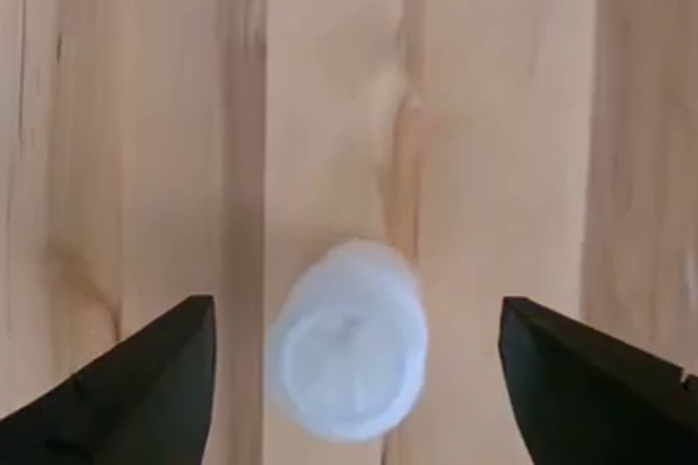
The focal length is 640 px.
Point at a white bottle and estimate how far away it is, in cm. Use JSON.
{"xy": [346, 350], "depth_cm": 12.6}
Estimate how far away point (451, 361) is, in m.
0.18
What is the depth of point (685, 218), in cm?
16.6
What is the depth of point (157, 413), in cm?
7.3
